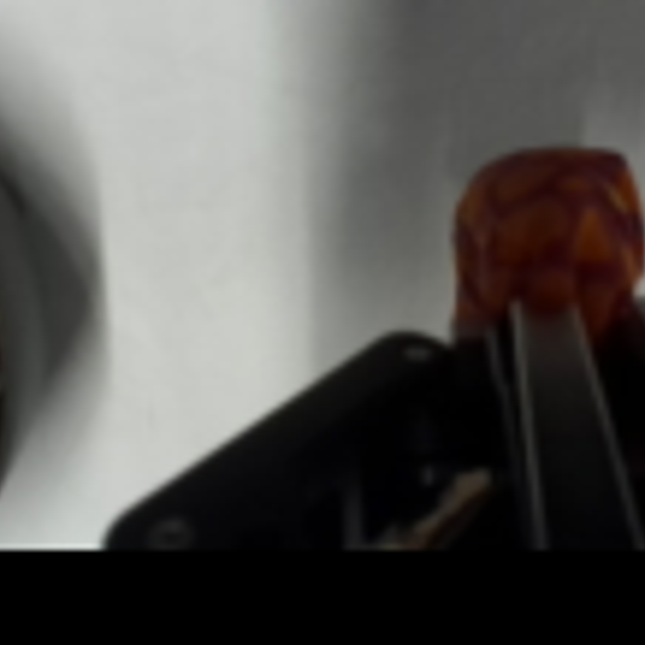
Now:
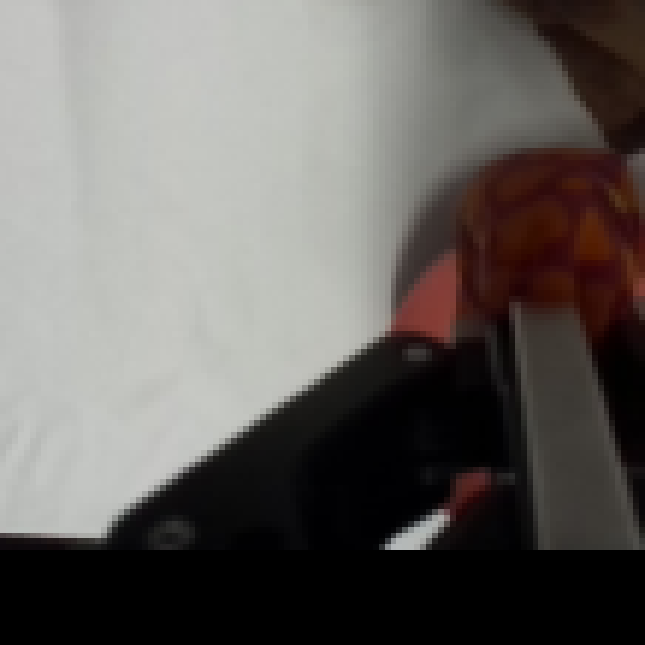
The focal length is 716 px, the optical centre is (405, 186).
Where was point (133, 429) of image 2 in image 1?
out of view
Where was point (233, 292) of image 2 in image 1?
out of view
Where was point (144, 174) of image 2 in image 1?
out of view
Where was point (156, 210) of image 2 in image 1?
out of view
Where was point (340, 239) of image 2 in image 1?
out of view
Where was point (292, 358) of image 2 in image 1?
out of view
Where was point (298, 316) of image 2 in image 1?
out of view
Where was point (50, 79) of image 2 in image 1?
out of view
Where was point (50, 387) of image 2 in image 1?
out of view
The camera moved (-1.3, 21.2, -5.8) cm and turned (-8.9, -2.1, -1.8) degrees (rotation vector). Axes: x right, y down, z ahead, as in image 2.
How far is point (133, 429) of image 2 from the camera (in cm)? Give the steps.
Same point in image 1: out of view, so can't triangulate
Depth: about 41.1 cm
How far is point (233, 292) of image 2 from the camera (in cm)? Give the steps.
Same point in image 1: out of view, so can't triangulate
Depth: about 38.2 cm
